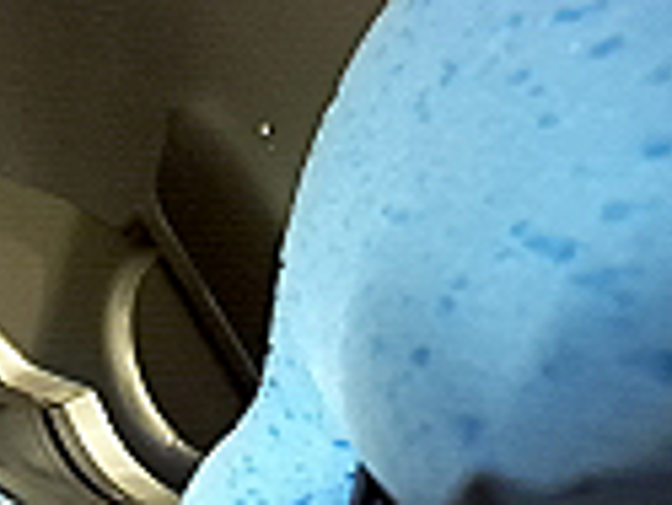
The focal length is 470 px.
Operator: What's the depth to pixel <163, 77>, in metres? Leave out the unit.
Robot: 0.250
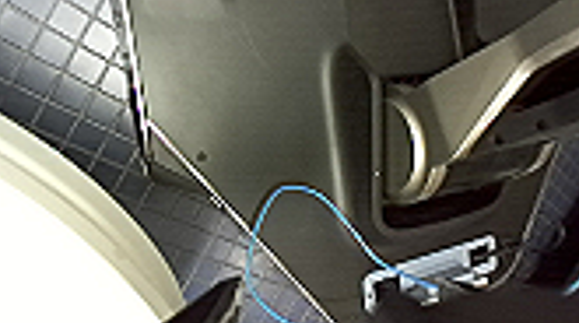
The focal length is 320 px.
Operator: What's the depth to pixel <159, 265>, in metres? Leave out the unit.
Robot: 0.229
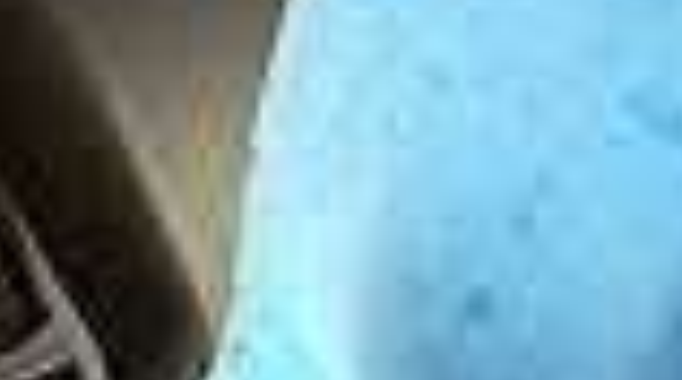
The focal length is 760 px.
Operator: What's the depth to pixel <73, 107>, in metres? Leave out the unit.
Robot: 0.275
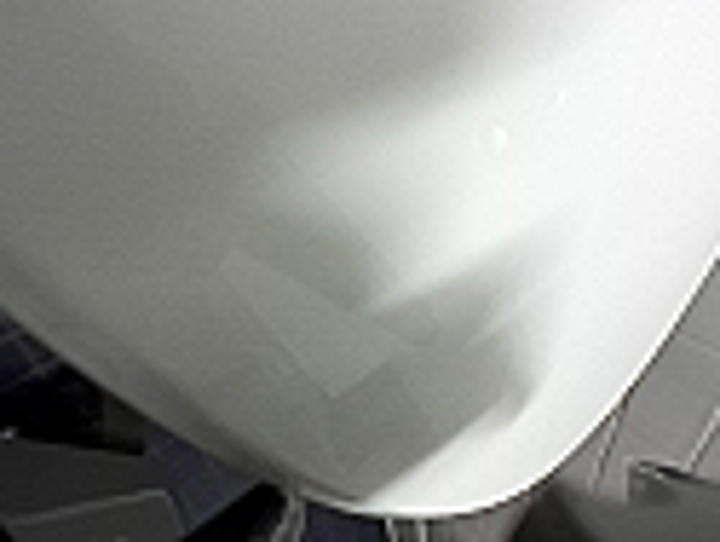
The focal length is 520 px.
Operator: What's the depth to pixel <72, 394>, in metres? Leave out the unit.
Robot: 0.517
